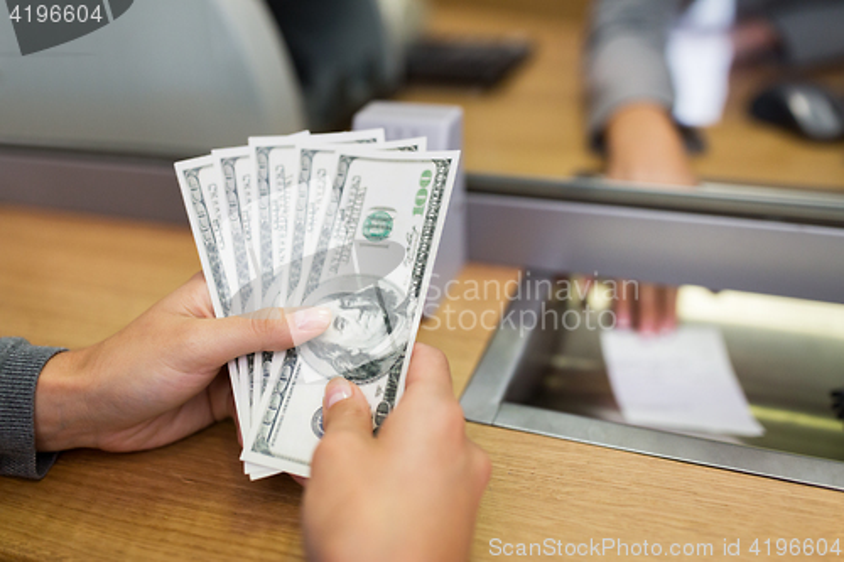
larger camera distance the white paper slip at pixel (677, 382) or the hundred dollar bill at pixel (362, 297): the white paper slip
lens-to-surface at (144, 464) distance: 14.8 inches
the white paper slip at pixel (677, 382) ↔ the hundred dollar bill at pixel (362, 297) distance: 7.7 inches
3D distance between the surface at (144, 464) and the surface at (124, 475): 0.4 inches
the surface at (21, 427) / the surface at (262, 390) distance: 4.1 inches
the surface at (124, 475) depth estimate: 14.7 inches
